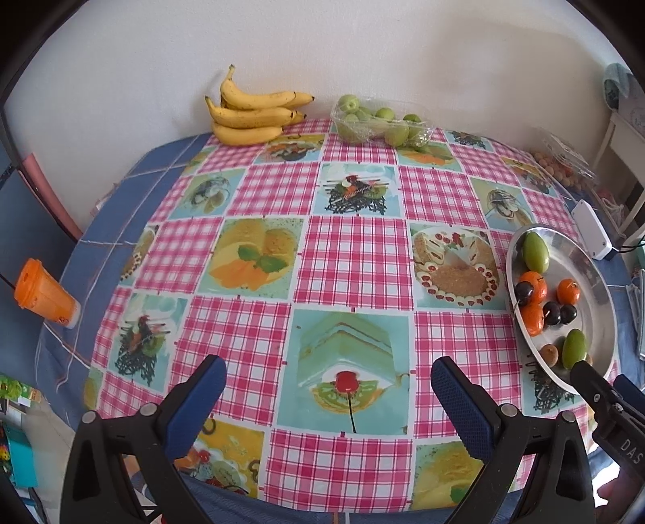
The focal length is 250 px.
depth offset the spot at pixel column 490, row 254 relative to the spot at pixel column 238, row 465 ... 0.094 m
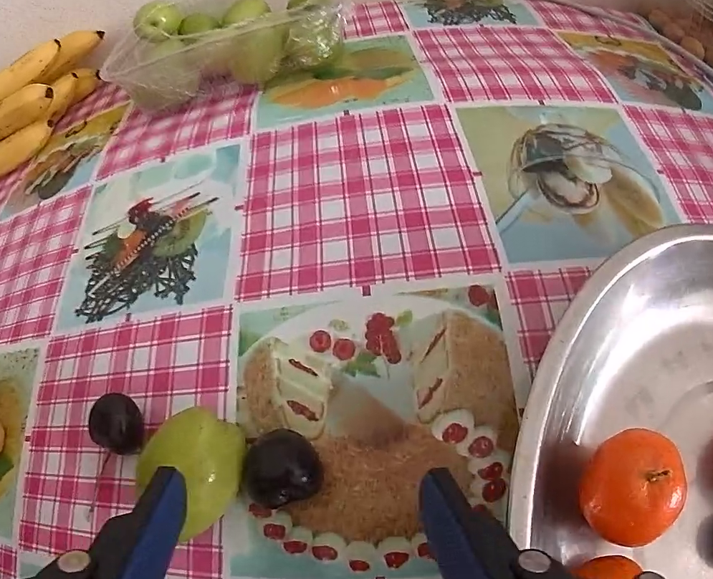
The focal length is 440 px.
depth offset the spot at pixel column 341, row 101 relative to the spot at pixel column 514, row 207 ... 0.058 m
